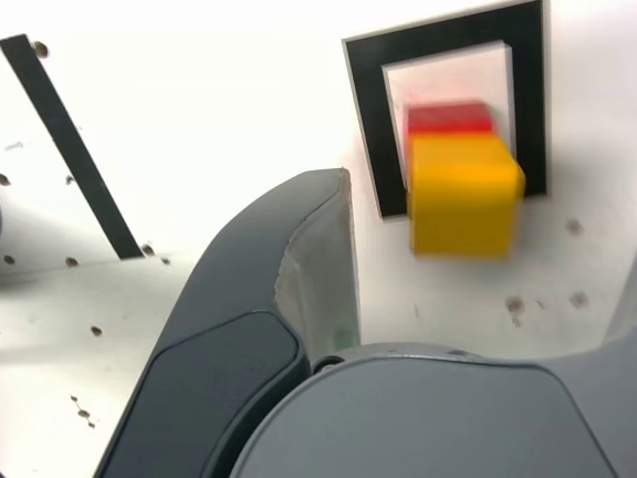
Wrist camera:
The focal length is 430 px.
direct distance the red cube seen at (x=449, y=120)–the yellow cube seen at (x=466, y=191): 2.1 inches
grip width for the yellow cube seen at (x=466, y=191): 1.7 inches
the red cube seen at (x=449, y=120)-the yellow cube seen at (x=466, y=191) closer to camera: the yellow cube
